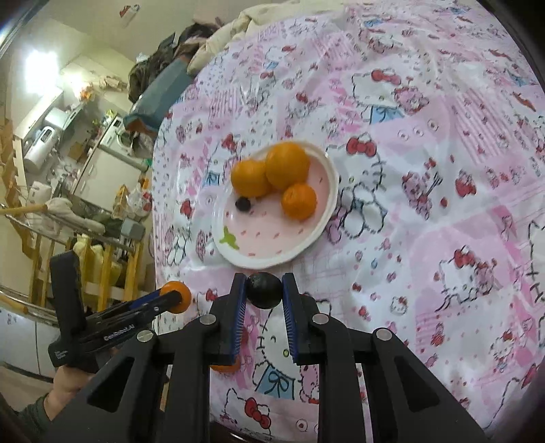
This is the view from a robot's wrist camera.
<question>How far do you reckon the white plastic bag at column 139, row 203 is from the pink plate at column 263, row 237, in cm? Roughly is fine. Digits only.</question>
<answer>194</answer>
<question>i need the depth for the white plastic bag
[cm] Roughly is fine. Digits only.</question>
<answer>178</answer>
